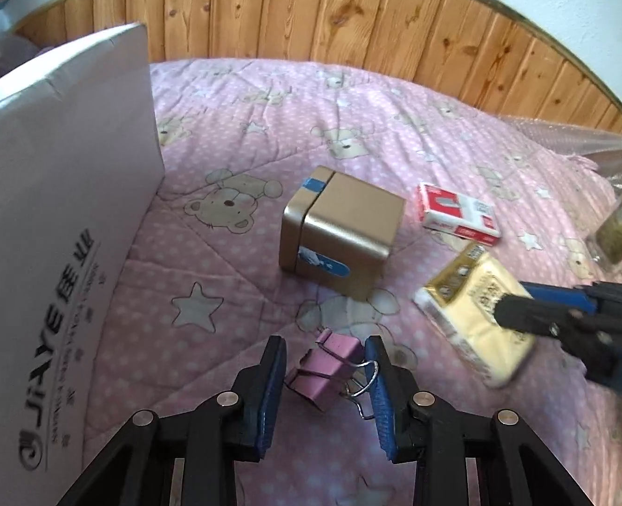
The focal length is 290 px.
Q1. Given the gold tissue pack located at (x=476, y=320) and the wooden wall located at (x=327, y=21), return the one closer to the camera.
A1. gold tissue pack

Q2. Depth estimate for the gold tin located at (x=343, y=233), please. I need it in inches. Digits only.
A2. 5.0

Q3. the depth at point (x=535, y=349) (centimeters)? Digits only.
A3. 14.8

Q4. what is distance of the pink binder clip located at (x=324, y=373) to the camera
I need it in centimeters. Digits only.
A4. 11.3

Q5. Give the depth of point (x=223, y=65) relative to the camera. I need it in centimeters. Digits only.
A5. 37.3

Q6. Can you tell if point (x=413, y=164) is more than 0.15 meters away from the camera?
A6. Yes.

